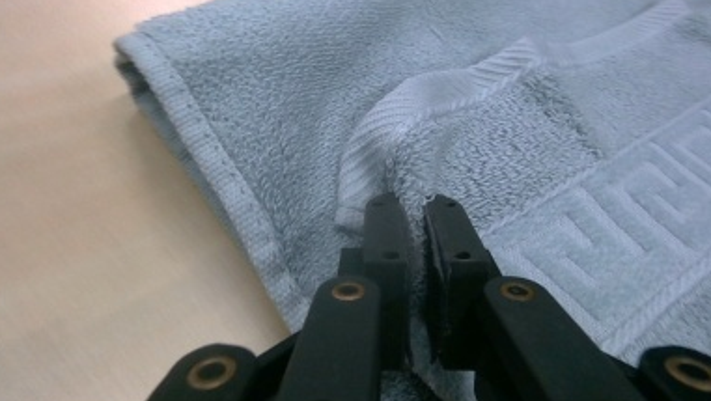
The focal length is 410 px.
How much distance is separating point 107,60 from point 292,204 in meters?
0.078

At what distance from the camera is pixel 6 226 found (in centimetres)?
9.9

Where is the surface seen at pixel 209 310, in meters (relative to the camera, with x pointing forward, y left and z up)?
(0.102, 0.036, -0.027)

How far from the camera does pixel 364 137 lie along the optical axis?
12.1 cm

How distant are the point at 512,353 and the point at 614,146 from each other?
0.147 metres

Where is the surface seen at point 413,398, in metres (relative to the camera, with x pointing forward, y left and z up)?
(0.087, -0.013, -0.043)

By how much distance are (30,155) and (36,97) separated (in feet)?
0.065

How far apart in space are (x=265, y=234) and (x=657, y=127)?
18.9 centimetres

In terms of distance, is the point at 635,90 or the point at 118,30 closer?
the point at 118,30

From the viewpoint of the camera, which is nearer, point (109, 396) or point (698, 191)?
point (109, 396)

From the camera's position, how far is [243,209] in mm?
93

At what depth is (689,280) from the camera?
0.416 ft

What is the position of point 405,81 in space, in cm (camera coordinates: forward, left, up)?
(14.6, -1.8, 4.3)

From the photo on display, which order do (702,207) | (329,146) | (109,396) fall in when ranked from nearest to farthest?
(109,396) < (329,146) < (702,207)

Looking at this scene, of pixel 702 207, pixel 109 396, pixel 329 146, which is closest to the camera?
pixel 109 396

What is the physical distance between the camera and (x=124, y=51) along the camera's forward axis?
0.329 feet

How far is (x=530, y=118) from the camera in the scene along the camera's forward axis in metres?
0.163

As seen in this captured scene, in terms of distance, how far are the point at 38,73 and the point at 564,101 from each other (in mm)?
191

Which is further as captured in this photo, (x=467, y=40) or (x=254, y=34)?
(x=467, y=40)

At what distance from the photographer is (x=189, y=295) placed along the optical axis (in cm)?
10.2

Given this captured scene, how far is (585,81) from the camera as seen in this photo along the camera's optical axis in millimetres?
185

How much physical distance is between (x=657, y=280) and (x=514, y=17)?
0.142 metres

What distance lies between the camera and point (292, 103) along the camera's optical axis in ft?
0.386
